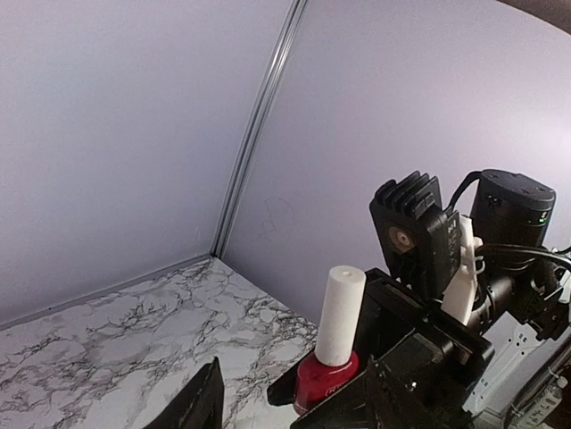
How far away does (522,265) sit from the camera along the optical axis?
168 mm

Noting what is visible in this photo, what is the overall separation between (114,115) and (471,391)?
617 millimetres

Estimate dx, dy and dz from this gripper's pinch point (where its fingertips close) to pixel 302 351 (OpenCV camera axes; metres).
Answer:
(0.026, 0.251, 0.563)

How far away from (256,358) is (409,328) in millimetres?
518

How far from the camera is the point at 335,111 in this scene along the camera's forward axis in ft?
2.329

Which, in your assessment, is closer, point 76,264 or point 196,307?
point 76,264

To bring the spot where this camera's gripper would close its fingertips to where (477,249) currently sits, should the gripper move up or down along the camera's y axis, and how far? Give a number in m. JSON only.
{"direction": "up", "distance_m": 0.039}

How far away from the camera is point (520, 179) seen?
178mm

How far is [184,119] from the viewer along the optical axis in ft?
2.018

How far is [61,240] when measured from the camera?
1.543 feet

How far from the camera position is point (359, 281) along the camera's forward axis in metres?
0.113

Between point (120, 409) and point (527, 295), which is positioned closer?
point (527, 295)

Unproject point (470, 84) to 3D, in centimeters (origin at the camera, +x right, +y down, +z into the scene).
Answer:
(39.8, -30.1, 54.2)

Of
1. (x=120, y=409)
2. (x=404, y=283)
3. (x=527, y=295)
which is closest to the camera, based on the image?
(x=404, y=283)

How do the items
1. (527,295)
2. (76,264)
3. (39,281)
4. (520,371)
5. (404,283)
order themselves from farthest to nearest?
(520,371), (76,264), (39,281), (527,295), (404,283)

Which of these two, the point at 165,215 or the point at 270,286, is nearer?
the point at 165,215

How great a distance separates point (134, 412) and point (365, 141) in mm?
726

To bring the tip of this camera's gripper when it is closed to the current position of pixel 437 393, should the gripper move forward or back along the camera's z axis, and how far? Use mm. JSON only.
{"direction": "forward", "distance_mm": 44}

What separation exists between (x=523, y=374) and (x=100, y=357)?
97.7 cm

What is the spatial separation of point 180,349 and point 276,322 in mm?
259

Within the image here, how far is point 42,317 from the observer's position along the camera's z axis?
1.441ft

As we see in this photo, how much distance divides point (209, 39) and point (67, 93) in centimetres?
32.1

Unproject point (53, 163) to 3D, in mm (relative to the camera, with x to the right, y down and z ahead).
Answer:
(-411, -99, 402)

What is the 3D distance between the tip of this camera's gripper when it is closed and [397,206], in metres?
0.075

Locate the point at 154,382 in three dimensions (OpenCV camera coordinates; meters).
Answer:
(-0.242, 0.286, 0.446)

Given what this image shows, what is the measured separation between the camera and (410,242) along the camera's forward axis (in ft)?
0.391

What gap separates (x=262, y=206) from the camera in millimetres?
854
